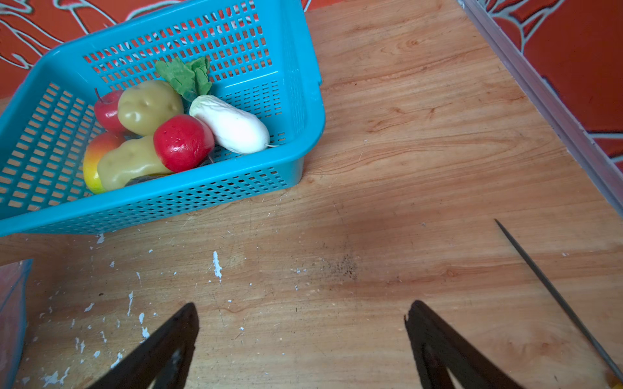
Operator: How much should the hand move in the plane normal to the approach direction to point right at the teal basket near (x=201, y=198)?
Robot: 10.3 cm left and 2.3 cm down.
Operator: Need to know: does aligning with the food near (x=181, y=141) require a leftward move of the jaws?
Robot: Yes.
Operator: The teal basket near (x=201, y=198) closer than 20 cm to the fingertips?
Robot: Yes.
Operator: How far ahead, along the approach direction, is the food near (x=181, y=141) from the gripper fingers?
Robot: Approximately 16.3 cm.
